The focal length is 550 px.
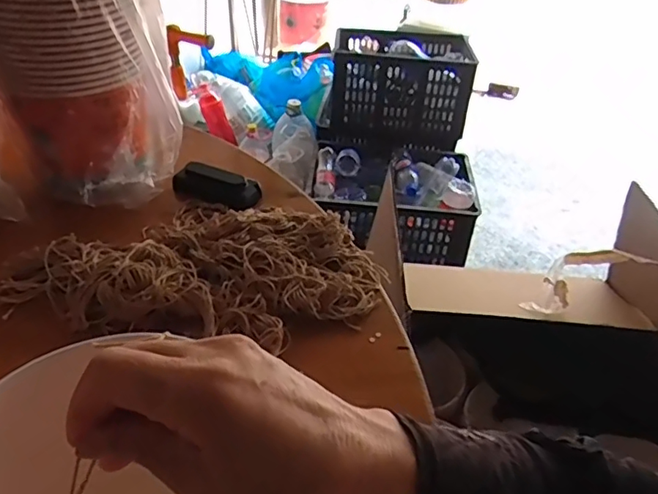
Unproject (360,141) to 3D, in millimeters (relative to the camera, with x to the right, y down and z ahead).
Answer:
(102, -345, 1803)

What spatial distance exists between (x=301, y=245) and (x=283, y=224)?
0.033m

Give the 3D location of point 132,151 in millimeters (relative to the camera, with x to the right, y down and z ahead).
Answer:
(-238, -116, 665)

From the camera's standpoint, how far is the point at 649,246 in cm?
85.3

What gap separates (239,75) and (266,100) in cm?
34.1

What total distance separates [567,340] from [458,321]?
0.162 m

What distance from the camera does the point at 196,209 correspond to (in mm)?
641

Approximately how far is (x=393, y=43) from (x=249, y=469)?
5.885ft

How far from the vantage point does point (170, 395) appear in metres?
0.188

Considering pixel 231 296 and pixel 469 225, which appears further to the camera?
pixel 469 225

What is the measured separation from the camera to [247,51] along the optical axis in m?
2.711

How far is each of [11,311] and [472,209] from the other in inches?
49.03

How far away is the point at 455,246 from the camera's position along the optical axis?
1.598 m

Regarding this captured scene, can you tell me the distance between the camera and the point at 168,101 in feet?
2.000

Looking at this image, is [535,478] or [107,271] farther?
[107,271]

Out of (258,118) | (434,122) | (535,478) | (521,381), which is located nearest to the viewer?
(535,478)

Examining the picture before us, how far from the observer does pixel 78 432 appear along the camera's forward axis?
0.210 m

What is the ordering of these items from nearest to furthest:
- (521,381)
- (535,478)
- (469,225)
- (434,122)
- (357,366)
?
(535,478), (357,366), (521,381), (469,225), (434,122)

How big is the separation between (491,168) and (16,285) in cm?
200.1

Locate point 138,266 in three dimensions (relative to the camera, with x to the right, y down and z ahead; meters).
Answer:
(-0.175, 0.018, 0.505)

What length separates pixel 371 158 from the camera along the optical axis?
5.909ft

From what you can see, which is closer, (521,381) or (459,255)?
(521,381)

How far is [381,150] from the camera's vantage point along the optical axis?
180.9cm
